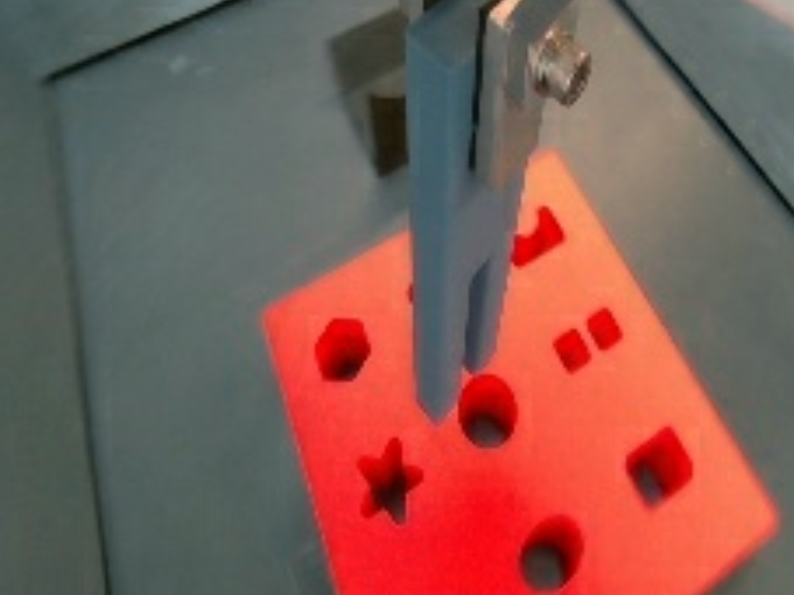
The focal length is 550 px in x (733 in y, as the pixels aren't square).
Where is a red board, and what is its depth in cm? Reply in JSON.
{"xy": [578, 495], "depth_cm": 30.7}
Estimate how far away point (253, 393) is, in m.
0.387
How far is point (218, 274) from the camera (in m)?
0.429
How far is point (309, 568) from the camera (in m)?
0.338
